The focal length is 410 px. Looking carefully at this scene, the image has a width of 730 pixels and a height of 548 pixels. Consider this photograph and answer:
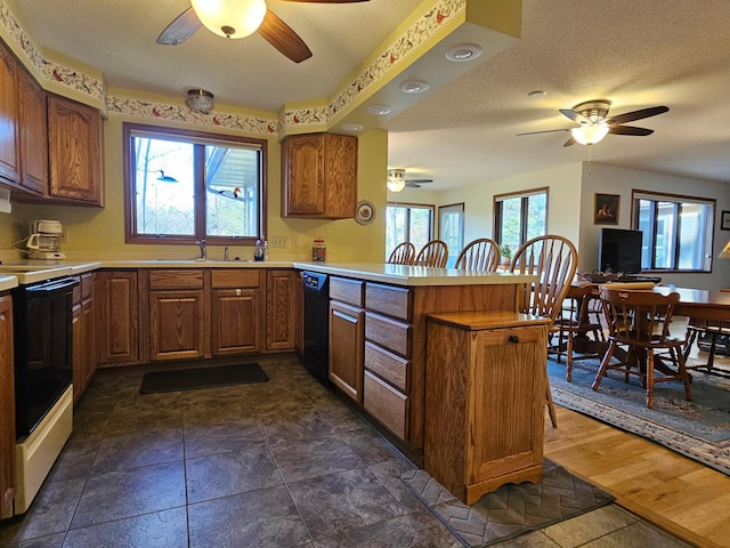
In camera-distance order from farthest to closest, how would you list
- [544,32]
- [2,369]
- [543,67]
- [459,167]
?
[459,167] > [543,67] > [544,32] > [2,369]

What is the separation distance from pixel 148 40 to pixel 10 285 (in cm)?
194

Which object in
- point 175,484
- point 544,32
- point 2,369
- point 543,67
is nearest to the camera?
point 2,369

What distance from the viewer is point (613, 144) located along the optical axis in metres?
4.78

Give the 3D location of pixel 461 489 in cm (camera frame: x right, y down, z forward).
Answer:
(37, 82, 156)

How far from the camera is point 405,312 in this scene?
1800 millimetres

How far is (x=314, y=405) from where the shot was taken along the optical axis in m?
2.53

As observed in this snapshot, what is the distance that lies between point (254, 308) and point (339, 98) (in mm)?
1854

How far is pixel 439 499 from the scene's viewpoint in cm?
158

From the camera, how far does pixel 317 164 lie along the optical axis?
3725mm

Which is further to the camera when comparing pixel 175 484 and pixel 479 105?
pixel 479 105

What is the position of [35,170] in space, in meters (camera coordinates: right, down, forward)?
(-2.11, -0.66, 2.62)

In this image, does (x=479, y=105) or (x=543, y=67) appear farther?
(x=479, y=105)

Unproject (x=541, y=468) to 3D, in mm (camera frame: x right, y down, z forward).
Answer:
(738, 815, 1712)

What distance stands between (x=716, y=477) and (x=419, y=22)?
259 centimetres

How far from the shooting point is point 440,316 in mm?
1714

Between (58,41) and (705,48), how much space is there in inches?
160

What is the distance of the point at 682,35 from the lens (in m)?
2.38

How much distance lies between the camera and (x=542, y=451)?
1.70m

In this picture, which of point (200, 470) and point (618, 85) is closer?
point (200, 470)

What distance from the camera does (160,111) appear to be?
3.49 meters

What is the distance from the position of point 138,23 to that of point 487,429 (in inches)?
113

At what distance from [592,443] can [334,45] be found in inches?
108
